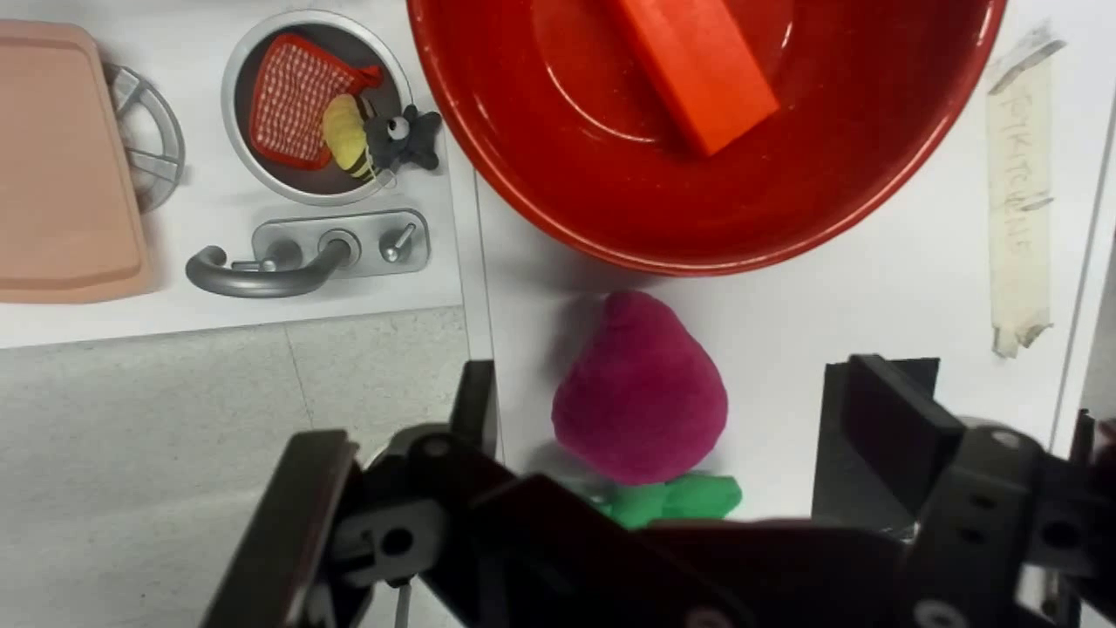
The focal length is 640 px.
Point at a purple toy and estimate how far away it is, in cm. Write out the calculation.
Location: (641, 398)
Opposite edges: (605, 475), (684, 328)
Span in the image = √((684 − 605)² + (475 − 328)²) = 167 px
Physical span ≈ 6.0 cm
Depth = focal length × physical span ÷ span in the image = 640 × 6.0 ÷ 167 = 23.0 cm
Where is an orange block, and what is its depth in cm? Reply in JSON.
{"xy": [683, 33], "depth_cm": 19.9}
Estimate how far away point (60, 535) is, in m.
1.15
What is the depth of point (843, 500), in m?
0.28
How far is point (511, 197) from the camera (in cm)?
17.5
